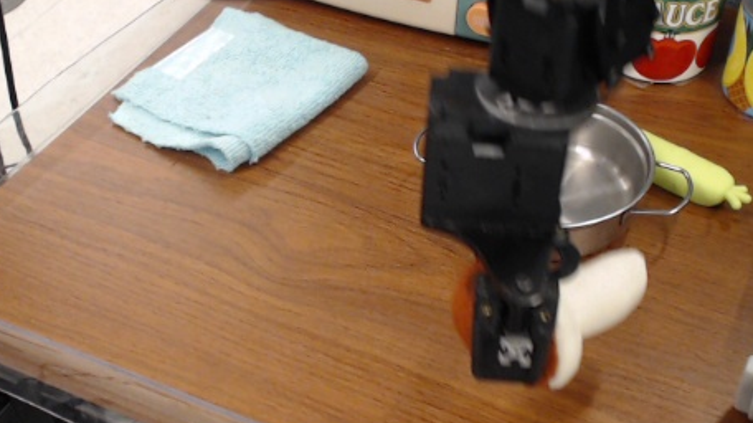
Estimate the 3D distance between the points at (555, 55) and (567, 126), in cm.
2.3
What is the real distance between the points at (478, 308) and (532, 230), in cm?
3.2
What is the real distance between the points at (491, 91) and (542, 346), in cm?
9.1
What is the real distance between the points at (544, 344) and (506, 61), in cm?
9.9
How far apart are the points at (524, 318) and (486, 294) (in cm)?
2.0
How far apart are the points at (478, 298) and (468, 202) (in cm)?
3.2
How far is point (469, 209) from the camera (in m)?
0.337
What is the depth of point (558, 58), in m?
0.300
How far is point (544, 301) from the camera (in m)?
0.336
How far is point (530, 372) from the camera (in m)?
0.364
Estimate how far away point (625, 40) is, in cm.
30.7
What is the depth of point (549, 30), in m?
0.297
